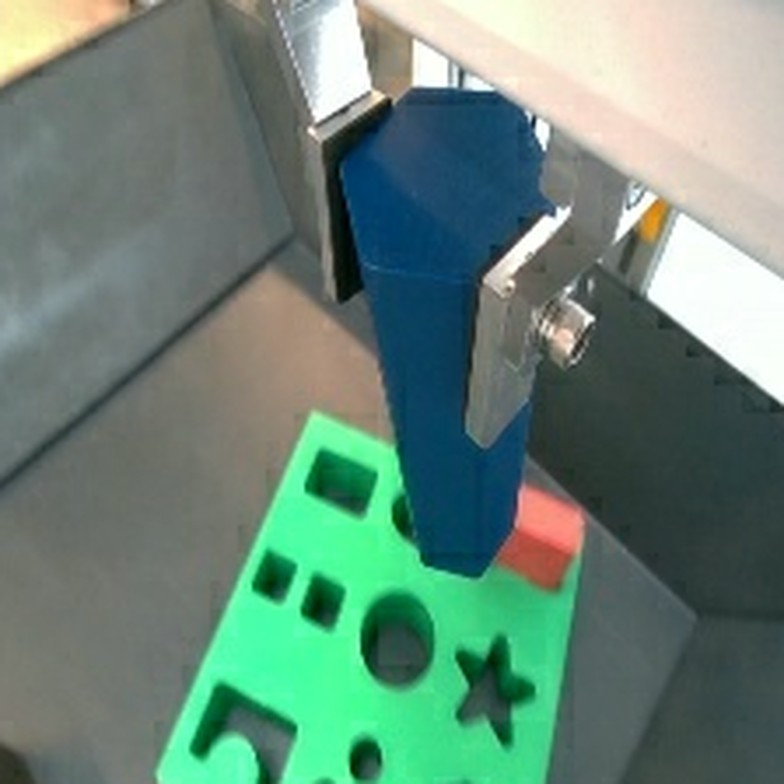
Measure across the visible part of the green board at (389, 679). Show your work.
Real span ≈ 22.7 cm
Opposite edges: (229, 609), (546, 748)
Apparent span = √((546 - 229)² + (748 - 609)²) = 346 px
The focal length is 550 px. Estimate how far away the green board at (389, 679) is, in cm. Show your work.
Distance = focal length · real span / apparent span = 550 · 22.7 / 346 = 36.1 cm
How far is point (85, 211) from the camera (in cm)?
50.7
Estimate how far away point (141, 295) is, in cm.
53.5
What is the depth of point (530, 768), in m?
0.347
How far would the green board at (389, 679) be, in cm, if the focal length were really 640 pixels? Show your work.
Distance = focal length · real span / apparent span = 640 · 22.7 / 346 = 42.0 cm
